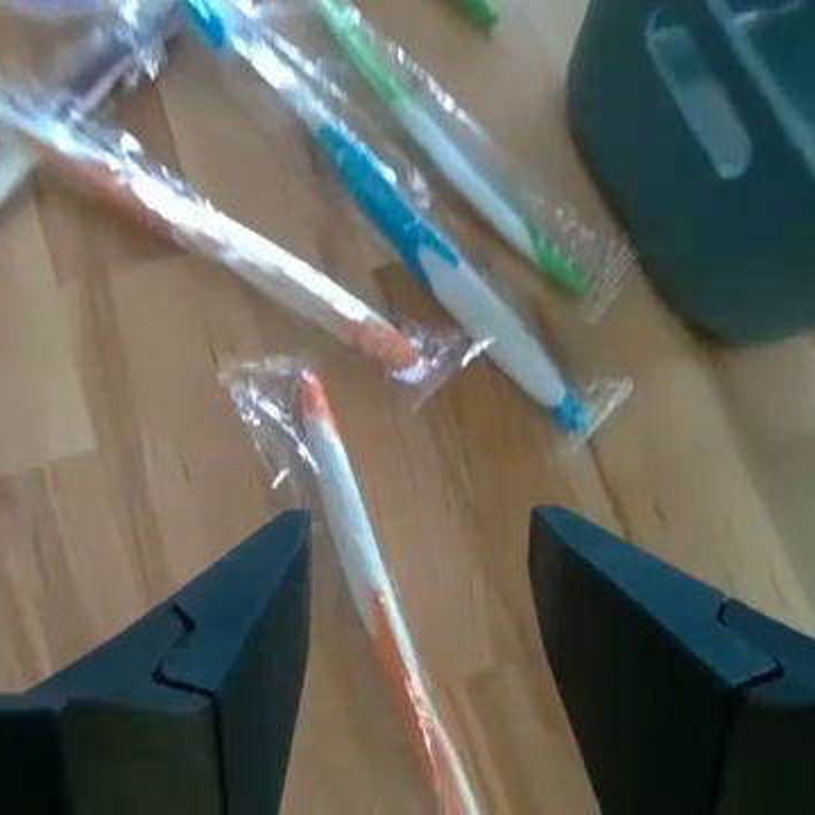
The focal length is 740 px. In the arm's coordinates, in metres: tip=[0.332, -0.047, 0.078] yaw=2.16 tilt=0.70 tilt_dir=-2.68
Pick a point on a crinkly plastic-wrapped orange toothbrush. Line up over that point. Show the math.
Crinkly plastic-wrapped orange toothbrush: pixel (361, 558)
Going straight down, the gripper lands at: (369, 590)
Gap right in the picture ≈ -0.002 m
Gap up in the picture ≈ 0.007 m
Picture right, in the arm's axes = (cos(yaw), sin(yaw)) = (cos(2.16), sin(2.16)) = (-0.556, 0.831)
Picture up, in the arm's axes = (-sin(yaw), cos(yaw)) = (-0.831, -0.556)
Move = gap right * picture right + gap up * picture up = -0.002 * (-0.556, 0.831) + 0.007 * (-0.831, -0.556) = (-0.005, -0.006) m
Goal = tip + move = (0.332, -0.047) + (-0.005, -0.006) = (0.327, -0.053) m
Length of the move = sqrt((-0.005)^2 + (-0.006)^2) = 0.008 m
Lined up before the move (within 0.02 m)? 0.008 < 0.02, so yes
